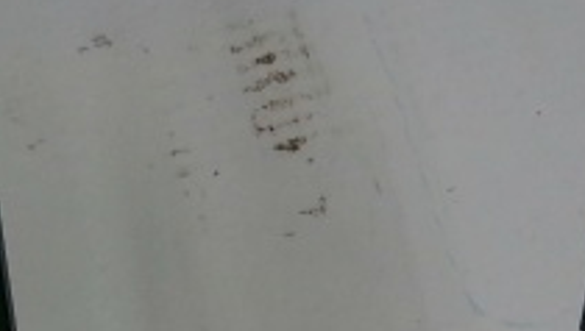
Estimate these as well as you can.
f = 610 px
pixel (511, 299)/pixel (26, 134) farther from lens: Pixel (511, 299)
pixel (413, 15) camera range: 33.5 centimeters
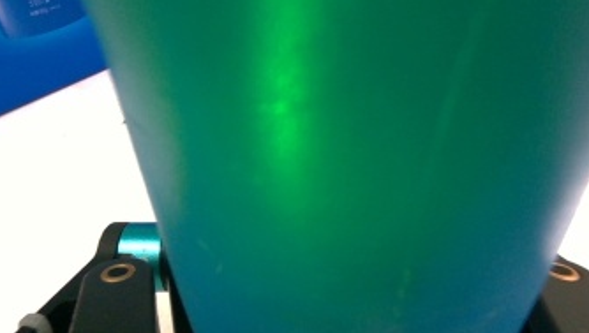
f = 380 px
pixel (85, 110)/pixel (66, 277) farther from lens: Pixel (85, 110)
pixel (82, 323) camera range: 5.9 centimeters
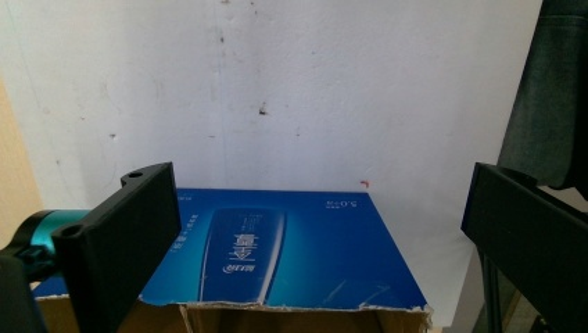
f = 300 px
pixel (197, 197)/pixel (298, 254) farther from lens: Pixel (197, 197)
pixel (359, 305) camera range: 18.6 centimeters
